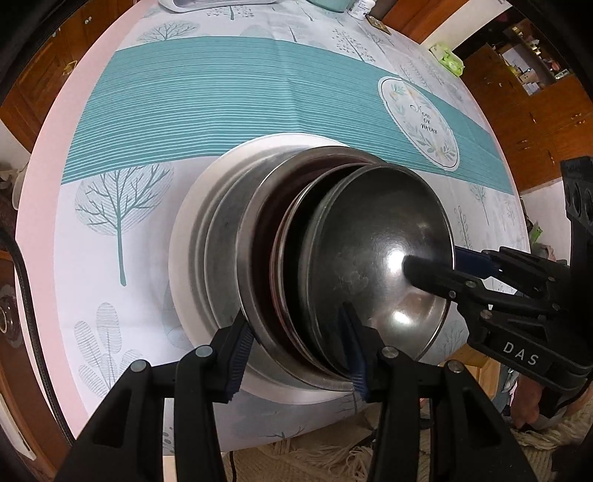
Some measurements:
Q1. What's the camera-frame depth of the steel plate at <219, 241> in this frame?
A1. The steel plate at <219, 241> is at a depth of 13.2 centimeters.

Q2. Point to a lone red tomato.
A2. The camera can't see the lone red tomato from here.

